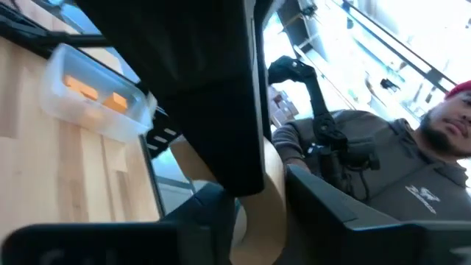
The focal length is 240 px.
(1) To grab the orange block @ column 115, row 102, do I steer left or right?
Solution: left
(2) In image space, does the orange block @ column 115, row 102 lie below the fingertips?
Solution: no
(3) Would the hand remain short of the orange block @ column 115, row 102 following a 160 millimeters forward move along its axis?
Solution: yes
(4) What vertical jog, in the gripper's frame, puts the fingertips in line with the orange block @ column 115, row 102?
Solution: down 42 millimeters
